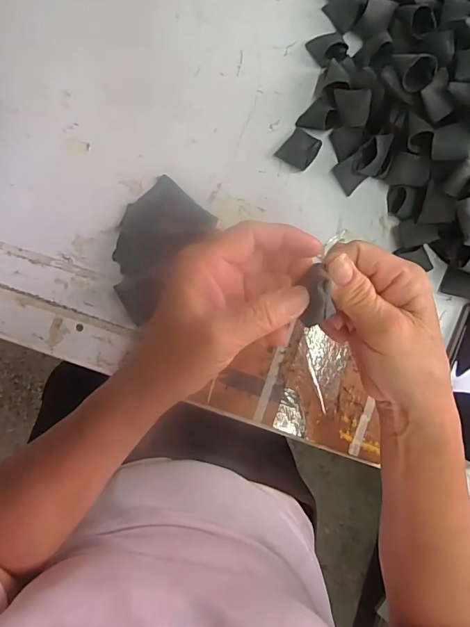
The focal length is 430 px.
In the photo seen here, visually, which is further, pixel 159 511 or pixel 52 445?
pixel 159 511

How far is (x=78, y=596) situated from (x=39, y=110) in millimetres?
472

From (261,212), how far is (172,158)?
4.64 inches

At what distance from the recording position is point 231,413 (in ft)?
1.450

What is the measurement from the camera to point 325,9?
0.517m

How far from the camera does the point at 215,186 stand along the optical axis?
1.584 feet

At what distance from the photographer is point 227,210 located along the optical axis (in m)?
0.479

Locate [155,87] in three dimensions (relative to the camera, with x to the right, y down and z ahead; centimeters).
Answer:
(-9.1, -26.0, 49.1)

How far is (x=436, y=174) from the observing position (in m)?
0.442

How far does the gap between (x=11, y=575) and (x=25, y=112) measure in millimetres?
451

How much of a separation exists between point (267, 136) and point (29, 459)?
0.407m

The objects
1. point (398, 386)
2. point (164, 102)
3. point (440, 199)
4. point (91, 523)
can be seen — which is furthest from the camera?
point (164, 102)

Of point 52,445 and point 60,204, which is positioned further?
point 60,204

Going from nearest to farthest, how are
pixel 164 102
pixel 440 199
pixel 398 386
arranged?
1. pixel 398 386
2. pixel 440 199
3. pixel 164 102

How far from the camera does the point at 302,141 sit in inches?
18.87

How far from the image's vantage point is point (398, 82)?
0.431m

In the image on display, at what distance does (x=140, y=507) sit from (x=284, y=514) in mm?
147

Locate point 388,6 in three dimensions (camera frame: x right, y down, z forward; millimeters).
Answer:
(173, -347, 483)

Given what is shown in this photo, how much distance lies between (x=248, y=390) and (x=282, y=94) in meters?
0.344

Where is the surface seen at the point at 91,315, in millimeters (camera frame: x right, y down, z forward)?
(-154, 3, 458)

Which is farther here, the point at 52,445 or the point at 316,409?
the point at 316,409

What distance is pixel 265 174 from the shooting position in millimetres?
487

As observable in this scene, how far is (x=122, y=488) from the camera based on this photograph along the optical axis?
16.12 inches
